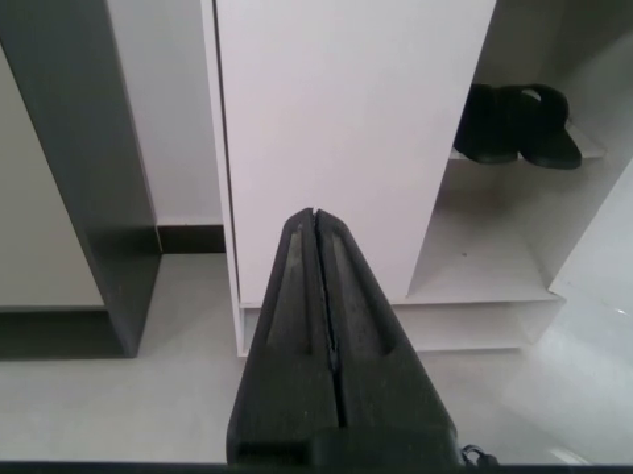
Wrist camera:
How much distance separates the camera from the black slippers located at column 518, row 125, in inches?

It's roughly 24 in from the lens.

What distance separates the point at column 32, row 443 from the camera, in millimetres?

Around 593 mm.

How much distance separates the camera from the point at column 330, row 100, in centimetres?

Looks like 42 cm.

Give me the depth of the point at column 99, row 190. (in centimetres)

That's 55 cm.

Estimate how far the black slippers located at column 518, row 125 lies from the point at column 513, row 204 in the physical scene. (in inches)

I get 9 in.

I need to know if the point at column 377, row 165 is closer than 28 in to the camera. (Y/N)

Y.

